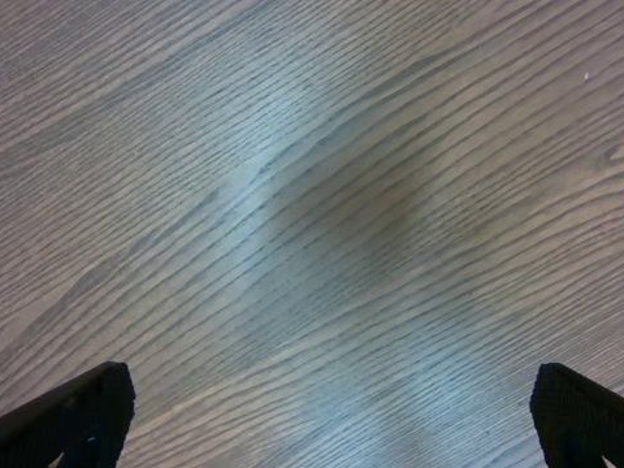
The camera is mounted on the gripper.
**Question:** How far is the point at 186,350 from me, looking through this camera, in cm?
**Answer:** 31.4 centimeters

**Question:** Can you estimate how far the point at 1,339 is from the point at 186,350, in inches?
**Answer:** 5.4 inches

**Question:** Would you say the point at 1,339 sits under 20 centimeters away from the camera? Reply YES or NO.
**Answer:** NO

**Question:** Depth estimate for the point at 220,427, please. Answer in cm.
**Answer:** 32.6 centimeters

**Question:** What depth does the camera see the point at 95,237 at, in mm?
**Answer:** 299 millimeters

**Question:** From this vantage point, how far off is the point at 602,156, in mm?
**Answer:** 281 millimeters

